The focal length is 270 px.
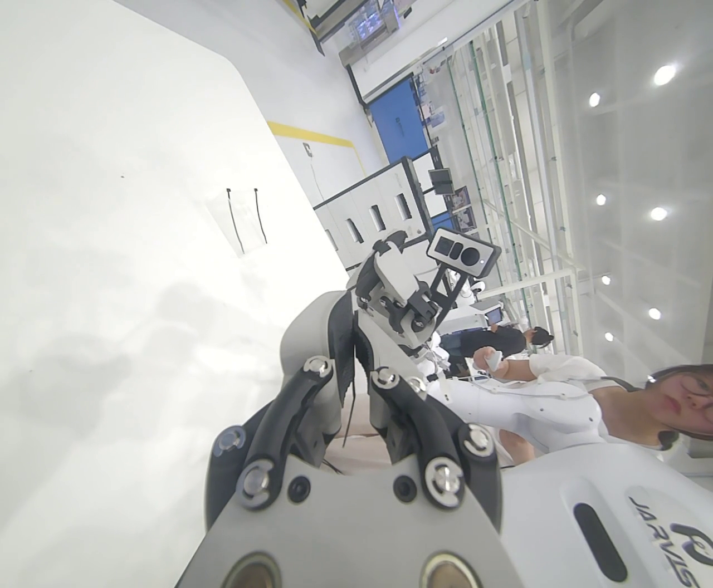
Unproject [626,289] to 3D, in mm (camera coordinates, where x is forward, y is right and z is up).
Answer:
(3375, 3766, 308)

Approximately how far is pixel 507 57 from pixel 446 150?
1307mm

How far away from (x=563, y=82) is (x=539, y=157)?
903mm

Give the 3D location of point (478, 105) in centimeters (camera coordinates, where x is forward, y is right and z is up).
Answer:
(388.7, 196.3, 322.6)

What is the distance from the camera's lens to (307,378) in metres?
0.089

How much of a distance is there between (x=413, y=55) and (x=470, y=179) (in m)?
2.006

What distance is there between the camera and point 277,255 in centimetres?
49.9

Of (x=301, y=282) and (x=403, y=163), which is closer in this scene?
(x=301, y=282)

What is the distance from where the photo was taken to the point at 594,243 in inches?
143.96

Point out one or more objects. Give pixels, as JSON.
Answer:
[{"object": "strand", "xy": [349, 419]}]

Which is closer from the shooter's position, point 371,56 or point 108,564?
point 108,564

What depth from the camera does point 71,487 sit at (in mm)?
188

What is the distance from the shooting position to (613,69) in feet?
8.356

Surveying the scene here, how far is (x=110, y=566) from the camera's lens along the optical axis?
0.191 m

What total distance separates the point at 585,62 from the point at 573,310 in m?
3.470

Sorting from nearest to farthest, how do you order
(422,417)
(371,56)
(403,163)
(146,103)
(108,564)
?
(422,417)
(108,564)
(146,103)
(403,163)
(371,56)

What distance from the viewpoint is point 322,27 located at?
10.302 ft

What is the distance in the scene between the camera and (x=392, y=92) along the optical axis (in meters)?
3.872
